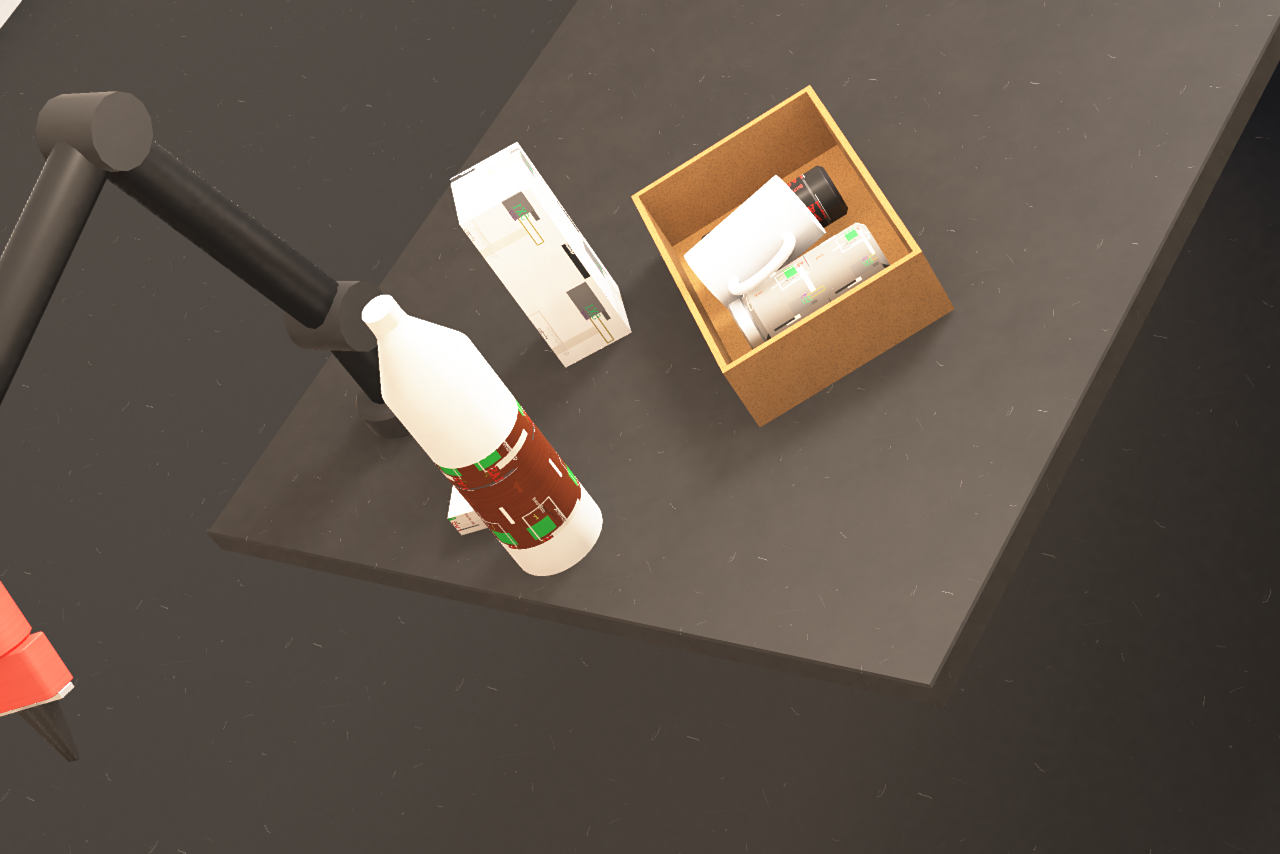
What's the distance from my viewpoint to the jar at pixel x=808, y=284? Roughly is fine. 218 centimeters
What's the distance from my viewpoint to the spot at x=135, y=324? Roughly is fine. 434 centimeters
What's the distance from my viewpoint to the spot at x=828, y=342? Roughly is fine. 216 centimeters
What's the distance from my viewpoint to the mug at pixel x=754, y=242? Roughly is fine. 222 centimeters
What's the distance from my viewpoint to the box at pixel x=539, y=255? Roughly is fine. 229 centimeters
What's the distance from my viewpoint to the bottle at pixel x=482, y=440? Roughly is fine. 209 centimeters
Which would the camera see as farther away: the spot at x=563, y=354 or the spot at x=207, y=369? the spot at x=207, y=369
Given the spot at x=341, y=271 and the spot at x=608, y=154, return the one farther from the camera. the spot at x=341, y=271
